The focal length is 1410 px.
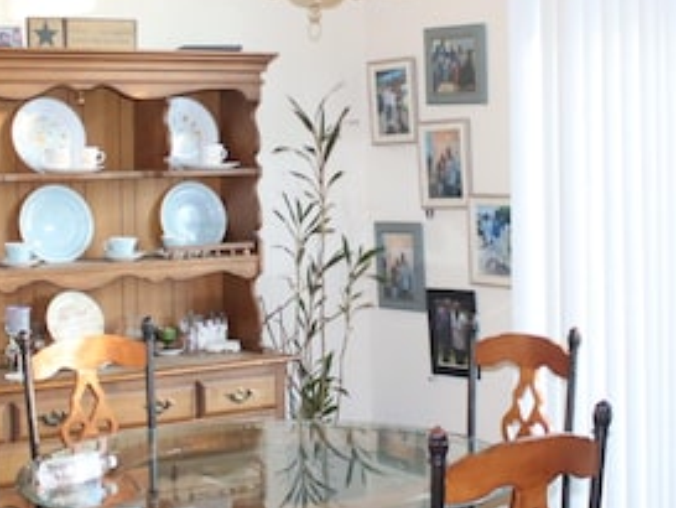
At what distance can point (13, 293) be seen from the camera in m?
5.04

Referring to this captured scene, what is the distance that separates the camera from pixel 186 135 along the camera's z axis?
5270mm

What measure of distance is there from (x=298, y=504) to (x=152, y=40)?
2526 mm

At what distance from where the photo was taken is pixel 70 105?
16.7ft

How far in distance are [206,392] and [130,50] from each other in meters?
1.23

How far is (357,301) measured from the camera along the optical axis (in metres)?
5.83

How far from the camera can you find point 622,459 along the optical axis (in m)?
4.58

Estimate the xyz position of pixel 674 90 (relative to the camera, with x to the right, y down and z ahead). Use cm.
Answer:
(103, -50, 432)

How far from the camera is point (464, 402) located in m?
5.40

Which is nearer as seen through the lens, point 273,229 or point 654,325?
point 654,325

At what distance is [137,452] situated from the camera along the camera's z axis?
12.8 ft

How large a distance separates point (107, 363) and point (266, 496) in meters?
1.11

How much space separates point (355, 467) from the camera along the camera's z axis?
371 centimetres

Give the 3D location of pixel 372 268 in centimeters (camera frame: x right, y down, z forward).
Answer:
(14, 6, 579)

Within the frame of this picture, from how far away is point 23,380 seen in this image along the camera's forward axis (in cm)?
419

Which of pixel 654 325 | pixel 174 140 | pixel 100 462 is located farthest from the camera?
pixel 174 140

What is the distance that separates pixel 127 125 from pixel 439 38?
4.06 ft

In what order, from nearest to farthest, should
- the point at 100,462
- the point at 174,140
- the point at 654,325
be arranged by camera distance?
the point at 100,462
the point at 654,325
the point at 174,140

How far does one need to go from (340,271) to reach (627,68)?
70.1 inches

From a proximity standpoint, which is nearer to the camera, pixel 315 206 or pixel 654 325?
pixel 654 325

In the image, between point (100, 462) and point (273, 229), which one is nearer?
point (100, 462)

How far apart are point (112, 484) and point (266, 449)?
0.55 meters

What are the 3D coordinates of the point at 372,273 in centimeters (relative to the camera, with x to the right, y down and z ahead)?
(14, 8, 579)
